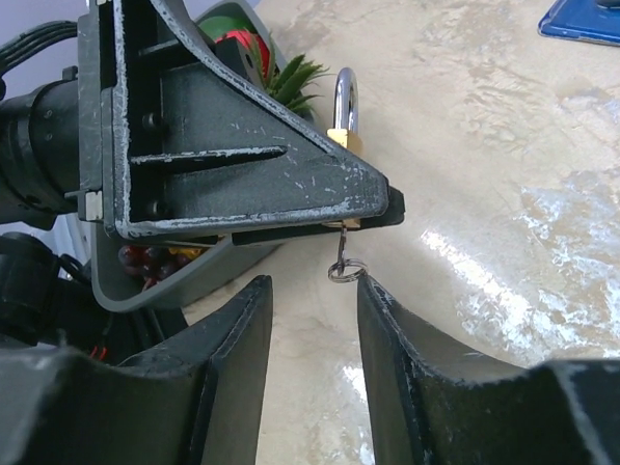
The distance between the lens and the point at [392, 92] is 37 cm.
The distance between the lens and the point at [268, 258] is 37 cm.
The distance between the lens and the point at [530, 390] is 3 cm.
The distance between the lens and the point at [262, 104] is 13 cm.
